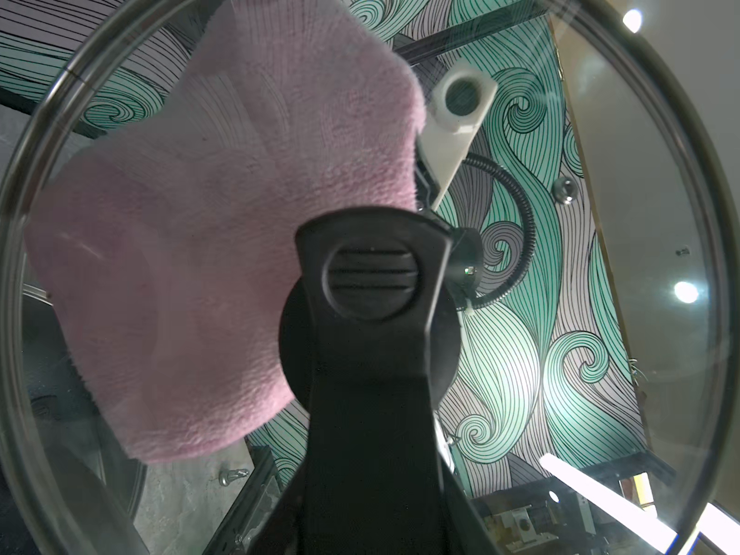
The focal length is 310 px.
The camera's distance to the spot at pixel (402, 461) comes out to 3.0 inches.
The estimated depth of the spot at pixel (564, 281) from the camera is 29.1 inches.
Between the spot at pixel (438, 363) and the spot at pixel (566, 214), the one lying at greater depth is the spot at pixel (566, 214).
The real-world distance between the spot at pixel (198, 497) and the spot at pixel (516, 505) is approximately 28.8 inches.
